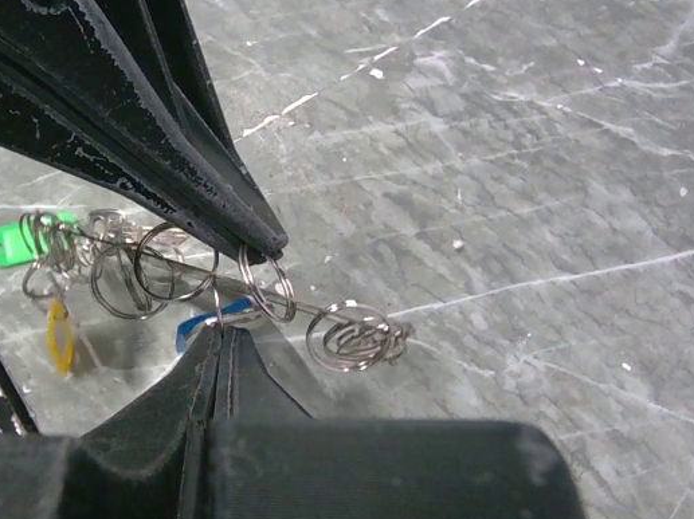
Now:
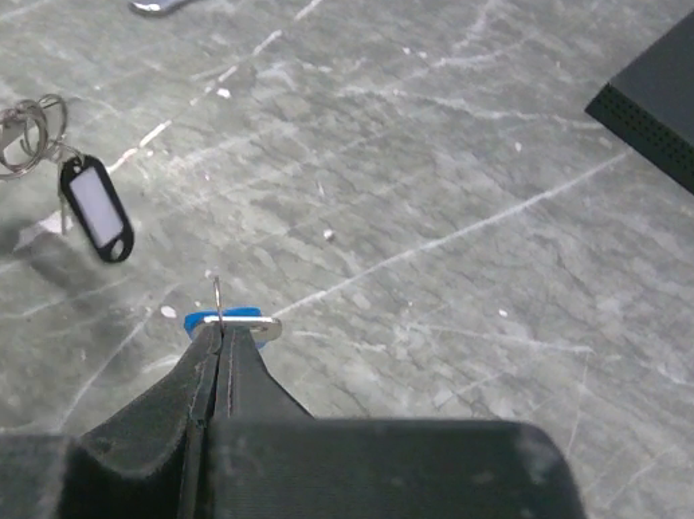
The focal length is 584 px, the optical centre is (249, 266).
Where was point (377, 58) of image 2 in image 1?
[547, 65]
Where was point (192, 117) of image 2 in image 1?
[340, 93]
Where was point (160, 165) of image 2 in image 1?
[299, 137]
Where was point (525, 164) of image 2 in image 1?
[687, 212]
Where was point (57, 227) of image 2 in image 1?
hidden
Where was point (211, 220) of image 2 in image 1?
[340, 205]
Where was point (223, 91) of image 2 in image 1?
[376, 72]
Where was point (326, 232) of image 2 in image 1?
[456, 242]
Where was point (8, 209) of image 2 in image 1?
hidden
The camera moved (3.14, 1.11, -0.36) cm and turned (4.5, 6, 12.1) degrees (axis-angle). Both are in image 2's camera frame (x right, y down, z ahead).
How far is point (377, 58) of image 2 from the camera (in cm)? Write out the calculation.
In image 1: (547, 65)
Lens distortion: small
With the camera's turn undone = (547, 65) rotated by (-4.5, -6, -12.1) degrees = (427, 75)
Parallax in x = 427 − 377 = 50 px
Pixels from centre = 427 − 249 = 178 px
Depth = (focal length × move right − pixels from centre × move ahead) / parallax = (584 × 3.14 − 178 × (-0.36)) / 50 = (1833.76 − (-64.08)) / 50 = 1897.84 / 50 = 38.0 cm
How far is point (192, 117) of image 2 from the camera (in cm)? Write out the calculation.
In image 1: (340, 93)
Lens distortion: small
With the camera's turn undone = (340, 93) rotated by (-4.5, -6, -12.1) degrees = (245, 134)
Parallax in x = 245 − 192 = 53 px
Pixels from centre = 245 − 249 = -4 px
Depth = (focal length × move right − pixels from centre × move ahead) / parallax = (584 × 3.14 − (-4) × (-0.36)) / 53 = (1833.76 − 1.44) / 53 = 1832.32 / 53 = 34.6 cm
